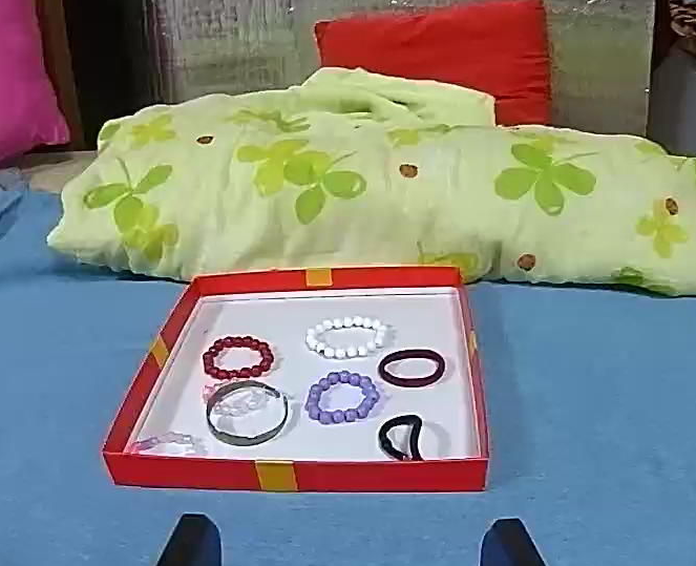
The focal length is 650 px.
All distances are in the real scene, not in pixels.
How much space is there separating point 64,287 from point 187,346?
0.798ft

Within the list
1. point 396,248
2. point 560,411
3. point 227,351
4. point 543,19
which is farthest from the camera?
point 543,19

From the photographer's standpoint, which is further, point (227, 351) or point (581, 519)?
point (227, 351)

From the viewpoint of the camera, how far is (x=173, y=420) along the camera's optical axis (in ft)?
1.581

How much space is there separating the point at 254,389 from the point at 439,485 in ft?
0.586

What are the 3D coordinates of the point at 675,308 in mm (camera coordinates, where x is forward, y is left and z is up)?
(594, -331, -18)

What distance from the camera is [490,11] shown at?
1060mm

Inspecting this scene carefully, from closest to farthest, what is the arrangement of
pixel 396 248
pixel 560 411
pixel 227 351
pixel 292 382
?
pixel 560 411 → pixel 292 382 → pixel 227 351 → pixel 396 248

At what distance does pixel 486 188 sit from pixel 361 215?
12.6 centimetres

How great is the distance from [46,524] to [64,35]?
962 millimetres

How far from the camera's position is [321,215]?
64.6 centimetres

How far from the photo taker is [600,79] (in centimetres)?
108.3

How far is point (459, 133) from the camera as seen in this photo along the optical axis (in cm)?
68.8

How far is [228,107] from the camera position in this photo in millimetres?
833

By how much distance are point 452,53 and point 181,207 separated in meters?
0.628

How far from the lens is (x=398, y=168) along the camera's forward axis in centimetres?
64.2

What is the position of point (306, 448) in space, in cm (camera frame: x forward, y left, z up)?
(44.5, 3.0, -11.7)

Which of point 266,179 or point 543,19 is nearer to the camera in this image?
point 266,179

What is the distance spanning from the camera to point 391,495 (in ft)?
1.328

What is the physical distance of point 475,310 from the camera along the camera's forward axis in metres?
0.604

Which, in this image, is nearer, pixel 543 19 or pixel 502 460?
pixel 502 460

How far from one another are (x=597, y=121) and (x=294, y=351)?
2.774 ft

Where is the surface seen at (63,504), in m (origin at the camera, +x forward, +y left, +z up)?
(0.408, 0.204, -0.154)
